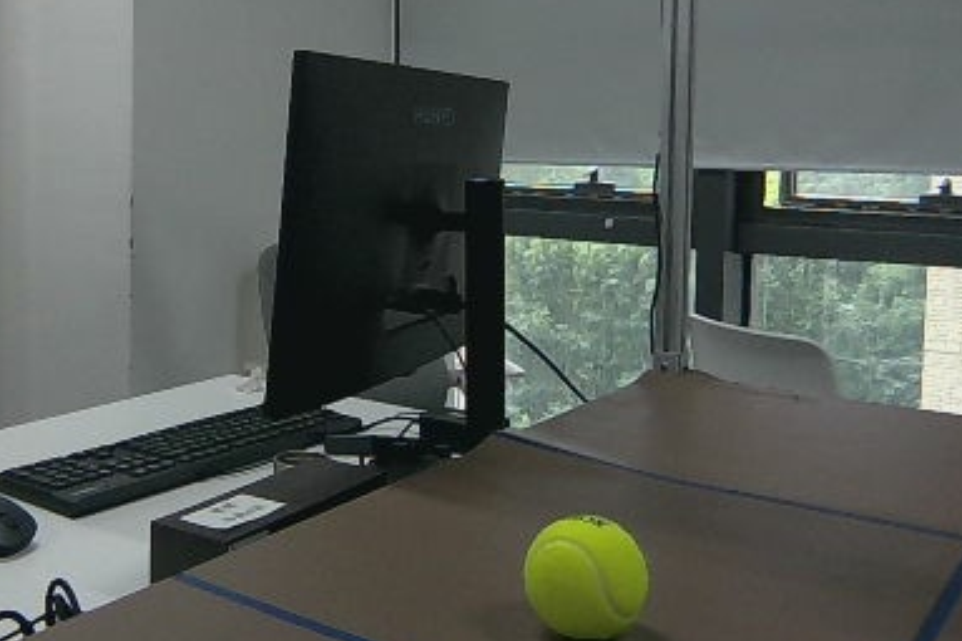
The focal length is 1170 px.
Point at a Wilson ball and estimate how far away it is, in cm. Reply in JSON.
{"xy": [586, 571], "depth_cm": 63.3}
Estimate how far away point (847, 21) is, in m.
2.50
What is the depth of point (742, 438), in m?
1.07
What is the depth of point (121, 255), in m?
2.37
